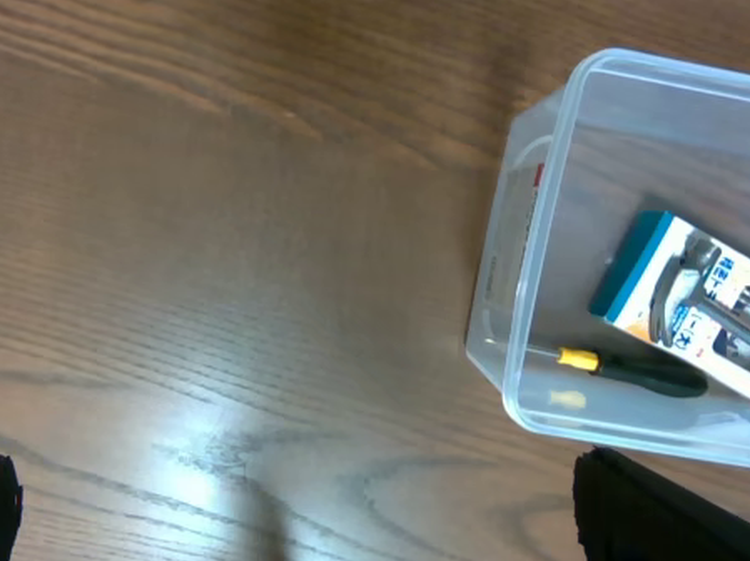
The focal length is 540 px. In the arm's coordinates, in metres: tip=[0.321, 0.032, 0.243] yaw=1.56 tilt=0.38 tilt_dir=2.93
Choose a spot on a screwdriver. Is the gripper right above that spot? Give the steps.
Screwdriver: at (665, 374)
Spot straight below the gripper: (281, 304)
Gap right in the picture ≈ 0.254 m
Gap up in the picture ≈ -0.045 m
Picture right, in the arm's axes = (cos(yaw), sin(yaw)) = (cos(1.56), sin(1.56)) = (0.011, 1.000)
Picture up, in the arm's axes = (-sin(yaw), cos(yaw)) = (-1.000, 0.011)
Move = gap right × picture right + gap up × picture up = 0.254 × (0.011, 1.000) + (-0.045) × (-1.000, 0.011) = (0.048, 0.254) m
Goal = tip + move = (0.321, 0.032) + (0.048, 0.254) = (0.369, 0.286) m
Distance to move = √(0.048² + 0.254²) = 0.258 m
Lined up (within 0.02 m)? 0.258 ≥ 0.02, so no
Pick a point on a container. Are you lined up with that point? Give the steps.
Container: at (702, 142)
Spot straight below the gripper: (281, 304)
Gap right in the picture ≈ 0.273 m
Gap up in the picture ≈ 0.107 m
Picture right, in the arm's axes = (cos(yaw), sin(yaw)) = (cos(1.56), sin(1.56)) = (0.011, 1.000)
Picture up, in the arm's axes = (-sin(yaw), cos(yaw)) = (-1.000, 0.011)
Move = gap right × picture right + gap up × picture up = 0.273 × (0.011, 1.000) + 0.107 × (-1.000, 0.011) = (-0.104, 0.274) m
Goal = tip + move = (0.321, 0.032) + (-0.104, 0.274) = (0.217, 0.306) m
Distance to move = √((-0.104)² + 0.274²) = 0.293 m
Lined up (within 0.02 m)? 0.293 ≥ 0.02, so no
